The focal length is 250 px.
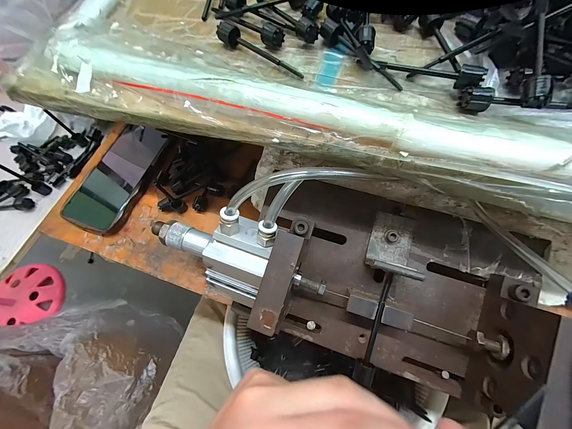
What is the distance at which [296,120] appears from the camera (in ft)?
0.56

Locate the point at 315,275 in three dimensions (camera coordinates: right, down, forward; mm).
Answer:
(28, 57, 236)

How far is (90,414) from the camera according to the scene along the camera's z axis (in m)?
0.48

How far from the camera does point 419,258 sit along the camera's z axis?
22.4 cm

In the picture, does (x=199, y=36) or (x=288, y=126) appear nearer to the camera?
(x=288, y=126)

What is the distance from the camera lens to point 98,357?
19.27 inches

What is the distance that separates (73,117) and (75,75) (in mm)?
183

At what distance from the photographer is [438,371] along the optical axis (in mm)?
213

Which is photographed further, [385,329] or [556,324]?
[385,329]

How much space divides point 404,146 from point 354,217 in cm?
9.3

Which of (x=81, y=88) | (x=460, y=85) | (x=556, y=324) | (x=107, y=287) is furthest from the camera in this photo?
(x=107, y=287)

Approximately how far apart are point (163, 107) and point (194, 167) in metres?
0.13

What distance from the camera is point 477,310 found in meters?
0.21

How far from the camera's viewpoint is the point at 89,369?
1.566 feet

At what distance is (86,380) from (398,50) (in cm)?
70.6

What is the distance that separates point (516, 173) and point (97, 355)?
0.68m

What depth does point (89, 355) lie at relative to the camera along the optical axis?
1.583 feet

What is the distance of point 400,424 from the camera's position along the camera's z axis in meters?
0.12

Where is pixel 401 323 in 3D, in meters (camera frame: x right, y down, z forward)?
(0.089, 0.084, 0.192)

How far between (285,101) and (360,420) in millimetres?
182

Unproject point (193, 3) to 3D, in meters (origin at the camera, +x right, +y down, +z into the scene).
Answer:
(-0.093, -0.211, 0.250)

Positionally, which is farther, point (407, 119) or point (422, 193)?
point (422, 193)

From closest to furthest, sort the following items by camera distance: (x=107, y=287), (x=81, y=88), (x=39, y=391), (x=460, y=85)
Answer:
(x=460, y=85)
(x=81, y=88)
(x=39, y=391)
(x=107, y=287)
